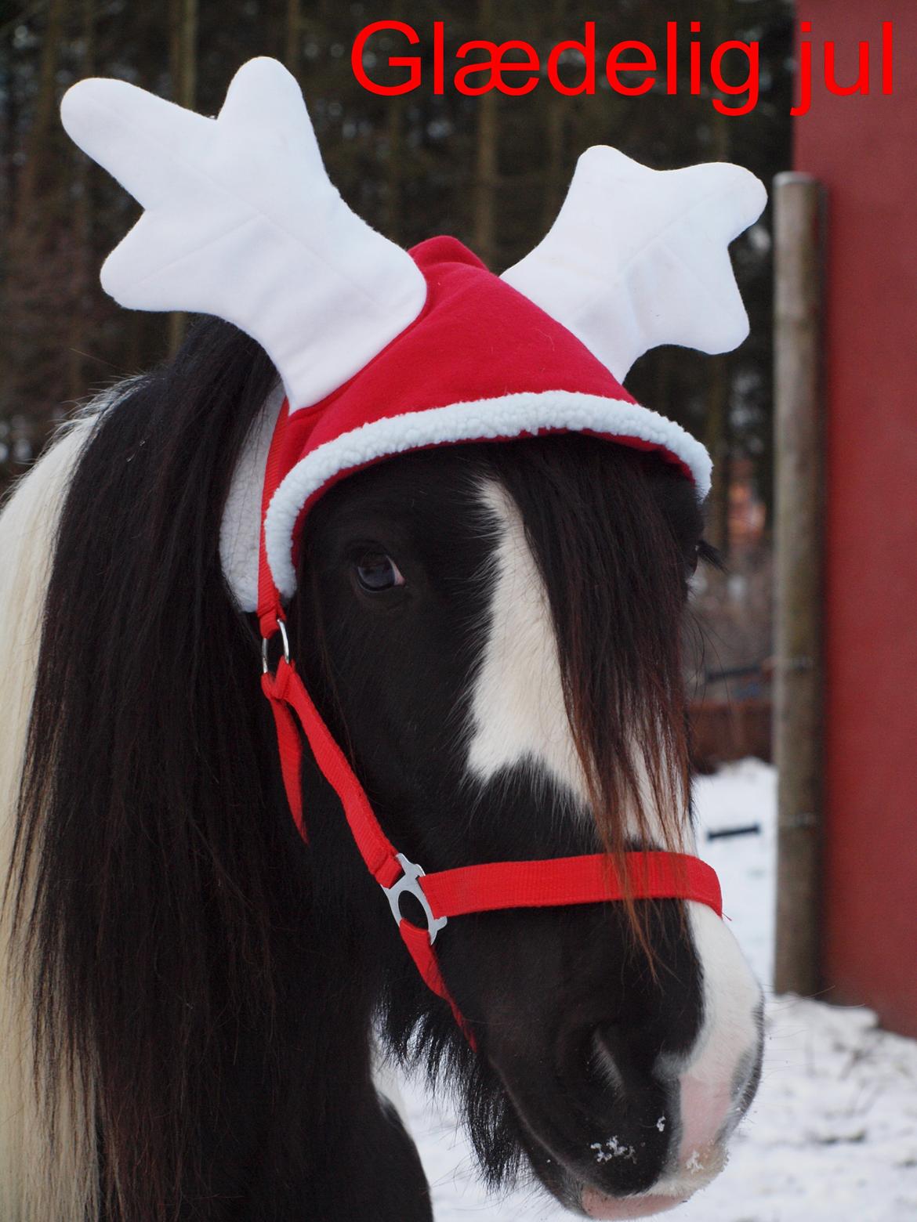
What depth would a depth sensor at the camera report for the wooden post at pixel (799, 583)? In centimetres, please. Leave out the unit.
301
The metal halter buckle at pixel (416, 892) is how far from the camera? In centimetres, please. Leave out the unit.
117
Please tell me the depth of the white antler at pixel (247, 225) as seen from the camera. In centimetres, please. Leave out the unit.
119
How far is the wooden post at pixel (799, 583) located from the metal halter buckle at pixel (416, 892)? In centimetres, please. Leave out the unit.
196
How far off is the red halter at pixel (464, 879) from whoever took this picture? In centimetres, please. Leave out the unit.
113
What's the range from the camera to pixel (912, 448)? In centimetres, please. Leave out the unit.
277
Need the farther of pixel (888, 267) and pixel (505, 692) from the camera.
pixel (888, 267)
